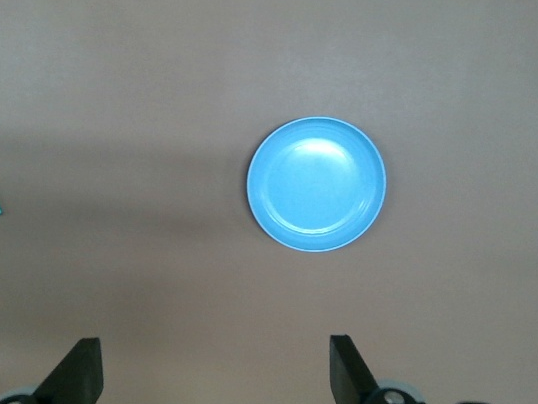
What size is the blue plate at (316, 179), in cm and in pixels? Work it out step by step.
Physical span ≈ 19.5 cm
Edge pixels: (247, 184), (385, 184)
Span in pixels = 385 − 247 = 138 px
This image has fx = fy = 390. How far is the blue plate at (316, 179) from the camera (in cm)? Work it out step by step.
Distance from the camera = focal length × physical span ÷ span in pixels = 390 × 19.5 ÷ 138 = 55.1 cm
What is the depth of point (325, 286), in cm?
60.7
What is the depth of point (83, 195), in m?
0.60
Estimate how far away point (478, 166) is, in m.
0.56
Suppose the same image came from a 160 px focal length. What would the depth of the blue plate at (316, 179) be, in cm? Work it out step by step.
Distance from the camera = focal length × physical span ÷ span in pixels = 160 × 19.5 ÷ 138 = 22.6 cm
